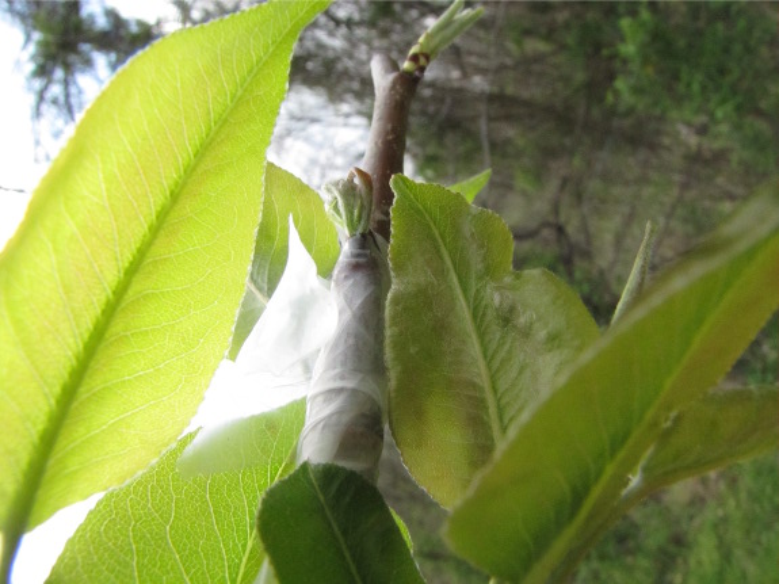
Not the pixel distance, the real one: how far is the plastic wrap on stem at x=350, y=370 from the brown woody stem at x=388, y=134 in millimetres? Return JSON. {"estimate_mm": 70}
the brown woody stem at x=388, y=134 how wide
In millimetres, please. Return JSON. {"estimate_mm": 8}
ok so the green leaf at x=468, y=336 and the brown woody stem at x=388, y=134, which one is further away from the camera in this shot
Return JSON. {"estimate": "brown woody stem"}
